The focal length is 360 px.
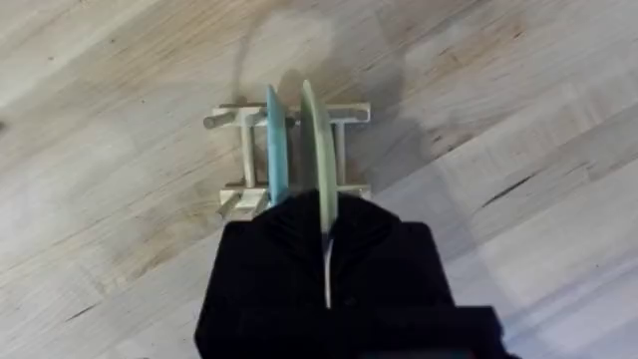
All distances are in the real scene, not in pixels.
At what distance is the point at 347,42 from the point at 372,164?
10.3cm

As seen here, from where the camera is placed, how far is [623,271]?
1.115 feet

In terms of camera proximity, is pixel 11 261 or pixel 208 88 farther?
pixel 11 261

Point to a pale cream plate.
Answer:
[318, 150]

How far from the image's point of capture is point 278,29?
29.4 centimetres

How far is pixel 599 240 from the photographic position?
1.093ft

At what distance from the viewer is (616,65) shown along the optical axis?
303 millimetres

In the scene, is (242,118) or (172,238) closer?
(242,118)

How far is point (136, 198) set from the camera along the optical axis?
0.320 m

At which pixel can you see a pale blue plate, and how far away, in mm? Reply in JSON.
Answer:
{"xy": [274, 145], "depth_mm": 219}

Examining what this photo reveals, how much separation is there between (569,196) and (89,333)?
0.461 m

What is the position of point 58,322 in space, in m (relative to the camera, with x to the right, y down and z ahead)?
(-0.249, 0.140, 0.342)

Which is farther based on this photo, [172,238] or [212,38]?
[172,238]

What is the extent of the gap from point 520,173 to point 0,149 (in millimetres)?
448

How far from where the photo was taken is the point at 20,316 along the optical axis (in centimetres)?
34.1

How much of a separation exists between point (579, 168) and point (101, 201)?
1.382 ft

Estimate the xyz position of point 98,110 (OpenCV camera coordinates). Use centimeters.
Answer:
(-18.8, -5.4, 30.4)

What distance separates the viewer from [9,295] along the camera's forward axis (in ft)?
1.103

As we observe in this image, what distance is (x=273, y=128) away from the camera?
22.1 cm
